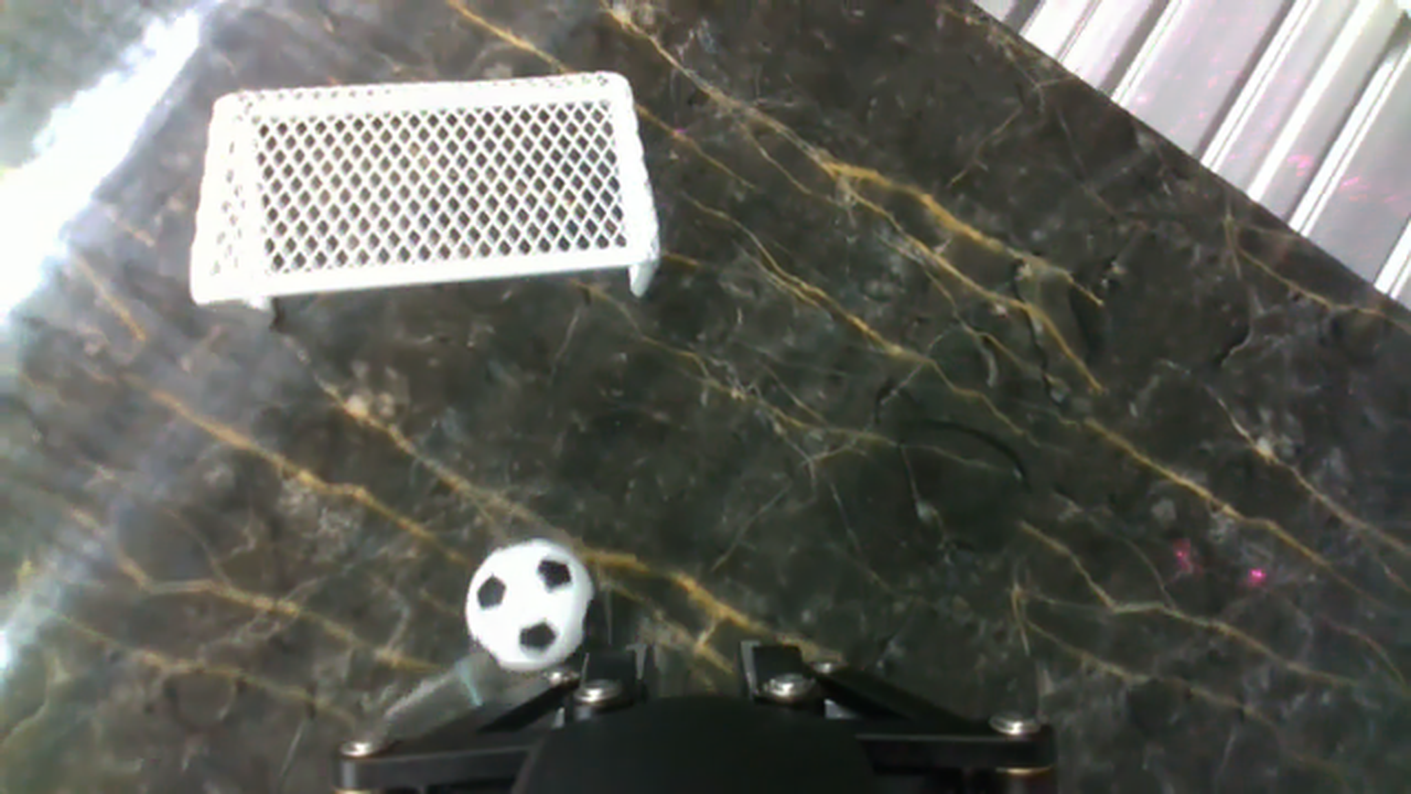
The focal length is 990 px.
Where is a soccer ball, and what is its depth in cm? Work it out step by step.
Pixel: (532, 585)
Opposite edges: (512, 671), (542, 540)
Apparent span = √((542 − 512)² + (671 − 540)²) = 134 px
Real span ≈ 3.7 cm
Distance from the camera = focal length × real span / apparent span = 990 × 3.7 / 134 = 27.3 cm
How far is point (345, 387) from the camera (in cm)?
29.8
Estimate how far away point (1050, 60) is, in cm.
33.5
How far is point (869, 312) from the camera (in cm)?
32.2
